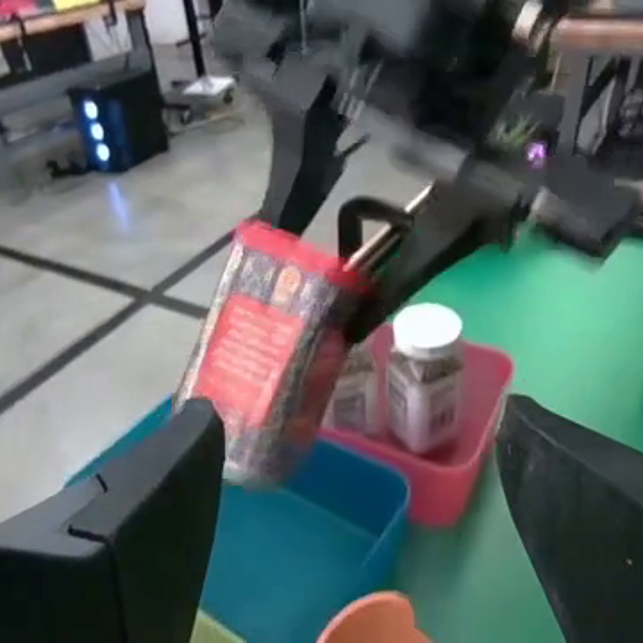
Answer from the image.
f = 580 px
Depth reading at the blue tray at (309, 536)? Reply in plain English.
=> By my estimate, the blue tray at (309, 536) is 15.7 inches from the camera.
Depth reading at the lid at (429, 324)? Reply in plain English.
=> By my estimate, the lid at (429, 324) is 16.0 inches from the camera.
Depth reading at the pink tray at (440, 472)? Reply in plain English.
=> By my estimate, the pink tray at (440, 472) is 14.0 inches from the camera.
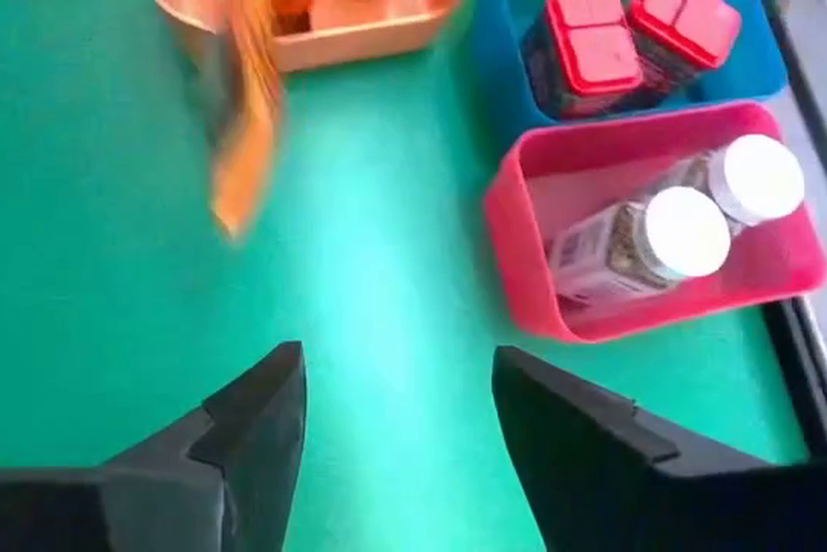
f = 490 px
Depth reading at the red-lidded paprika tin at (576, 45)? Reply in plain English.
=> By my estimate, the red-lidded paprika tin at (576, 45) is 11.5 inches from the camera.
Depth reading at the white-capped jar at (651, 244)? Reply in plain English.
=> By my estimate, the white-capped jar at (651, 244) is 9.7 inches from the camera.
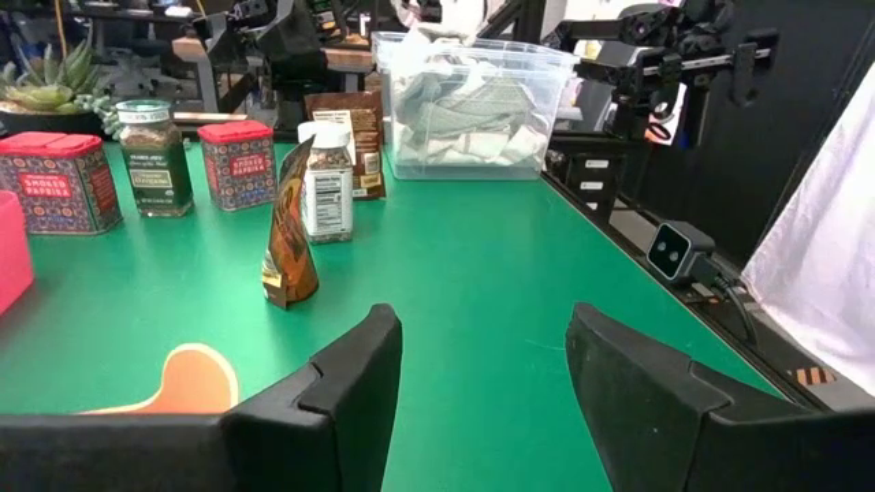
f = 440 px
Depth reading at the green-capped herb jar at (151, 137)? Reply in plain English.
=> By my estimate, the green-capped herb jar at (151, 137) is 16.3 inches from the camera.
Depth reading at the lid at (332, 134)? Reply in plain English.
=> By my estimate, the lid at (332, 134) is 15.2 inches from the camera.
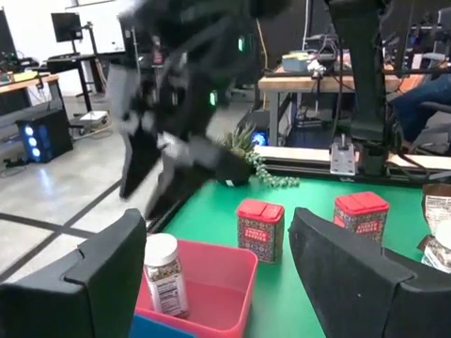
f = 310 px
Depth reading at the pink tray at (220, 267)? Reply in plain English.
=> By my estimate, the pink tray at (220, 267) is 17.2 inches from the camera.
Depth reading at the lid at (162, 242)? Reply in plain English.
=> By my estimate, the lid at (162, 242) is 15.1 inches from the camera.
